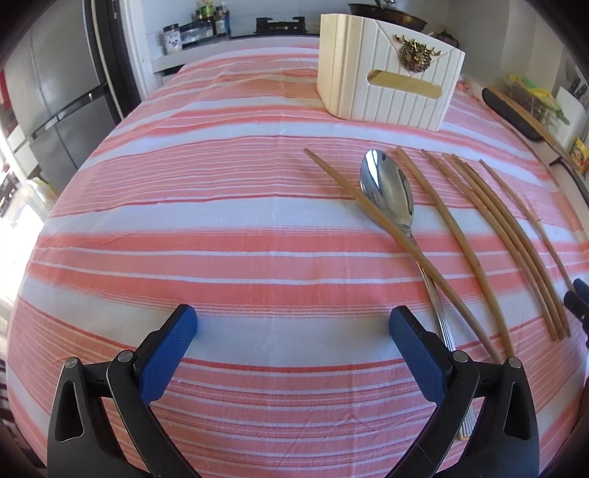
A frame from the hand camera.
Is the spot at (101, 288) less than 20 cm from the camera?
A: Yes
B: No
A
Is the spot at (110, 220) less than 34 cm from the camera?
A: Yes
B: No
A
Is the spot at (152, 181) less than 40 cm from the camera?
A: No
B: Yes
B
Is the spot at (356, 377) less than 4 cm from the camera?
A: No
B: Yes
A
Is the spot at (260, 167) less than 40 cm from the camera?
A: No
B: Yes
B
